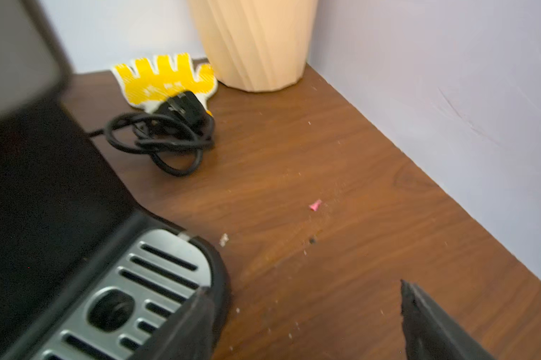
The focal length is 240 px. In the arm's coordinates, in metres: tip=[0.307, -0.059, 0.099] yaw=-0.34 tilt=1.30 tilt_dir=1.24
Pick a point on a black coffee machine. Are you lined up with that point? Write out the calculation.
Black coffee machine: at (21, 208)
Spot straight below the gripper: (299, 353)
Error right in the picture ≈ -0.134 m
Error up in the picture ≈ 0.034 m
Picture right, in the arm's axes = (cos(yaw), sin(yaw)) = (cos(-0.34), sin(-0.34)) = (0.943, -0.333)
Picture up, in the arm's axes = (-sin(yaw), cos(yaw)) = (0.333, 0.943)
Move = error right × picture right + error up × picture up = -0.134 × (0.943, -0.333) + 0.034 × (0.333, 0.943) = (-0.115, 0.077) m
New position = tip + move = (0.307, -0.059) + (-0.115, 0.077) = (0.192, 0.018) m
Distance to move = √((-0.115)² + 0.077²) = 0.138 m
Lined up (within 0.02 m)? 0.138 ≥ 0.02, so no
